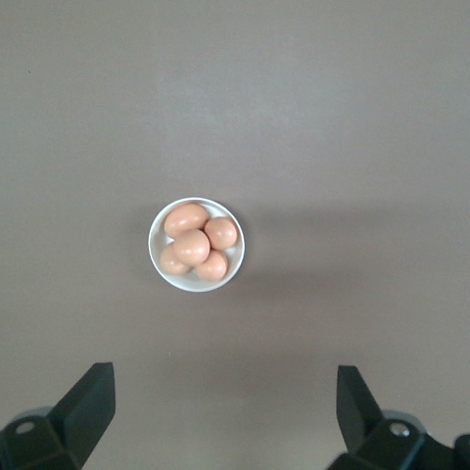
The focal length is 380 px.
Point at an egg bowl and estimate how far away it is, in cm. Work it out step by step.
Position in the image: (188, 281)
Edges: (148, 244), (244, 244)
Apparent size = 244 - 148 = 96 px
Real size ~ 12.2 cm
Distance from the camera = focal length * real size / apparent size = 380 * 12.2 / 96 = 48.3 cm
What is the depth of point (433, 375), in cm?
54.1
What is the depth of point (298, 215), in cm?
50.5
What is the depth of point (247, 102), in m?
0.480
